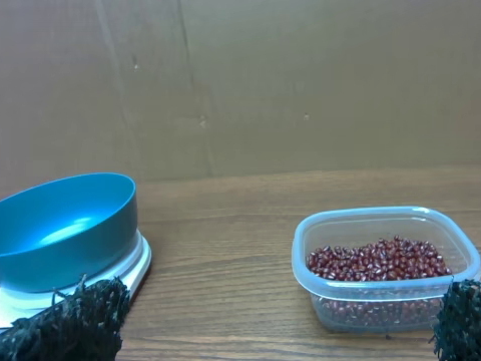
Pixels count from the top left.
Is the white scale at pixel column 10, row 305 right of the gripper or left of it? left
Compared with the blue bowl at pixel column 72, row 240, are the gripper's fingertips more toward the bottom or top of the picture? bottom
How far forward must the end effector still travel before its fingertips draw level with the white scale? 6.6 in
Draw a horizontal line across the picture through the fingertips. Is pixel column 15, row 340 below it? yes
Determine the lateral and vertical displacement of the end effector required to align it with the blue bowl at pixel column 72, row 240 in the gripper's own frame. 7.8 in left, 4.1 in down
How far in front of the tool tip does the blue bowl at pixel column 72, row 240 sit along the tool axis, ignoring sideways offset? 6.8 in
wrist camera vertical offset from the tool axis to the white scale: 7.0 in down
